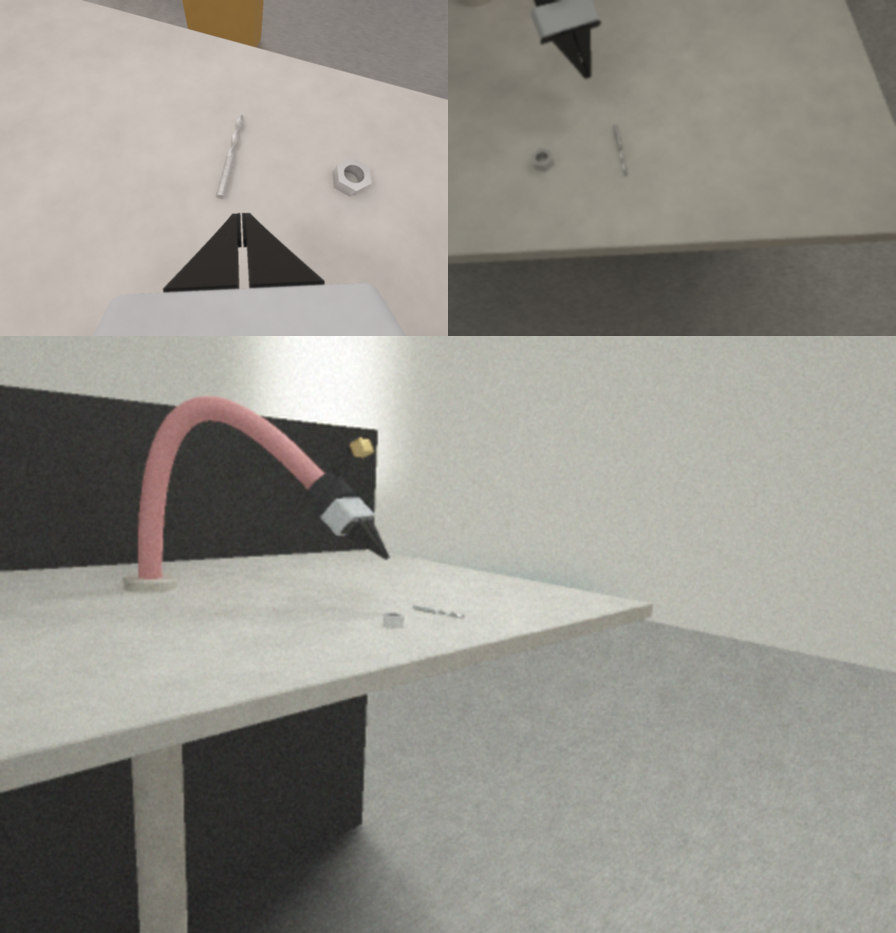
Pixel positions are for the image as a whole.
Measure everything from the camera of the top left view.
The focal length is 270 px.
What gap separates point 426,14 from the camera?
173.2 centimetres

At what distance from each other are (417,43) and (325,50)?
59.7cm

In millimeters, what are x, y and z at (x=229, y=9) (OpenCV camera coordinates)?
(33, -865, 1458)

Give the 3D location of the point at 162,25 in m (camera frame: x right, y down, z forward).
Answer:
(-0.090, -0.212, 0.405)

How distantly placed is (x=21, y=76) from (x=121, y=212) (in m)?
0.251

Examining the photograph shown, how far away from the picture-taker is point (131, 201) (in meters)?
0.279

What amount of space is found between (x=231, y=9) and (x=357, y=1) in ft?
3.403

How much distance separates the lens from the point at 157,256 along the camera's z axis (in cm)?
25.2

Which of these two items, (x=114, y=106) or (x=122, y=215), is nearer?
(x=122, y=215)

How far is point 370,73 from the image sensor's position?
4.984 ft

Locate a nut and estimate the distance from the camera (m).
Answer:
(356, 171), 0.269 m

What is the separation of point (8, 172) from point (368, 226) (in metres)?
0.379

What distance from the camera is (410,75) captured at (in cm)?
149.4

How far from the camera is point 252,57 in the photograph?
0.364 m

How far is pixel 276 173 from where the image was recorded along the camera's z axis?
11.12 inches

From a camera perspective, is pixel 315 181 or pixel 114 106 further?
pixel 114 106

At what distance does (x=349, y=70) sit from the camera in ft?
5.047
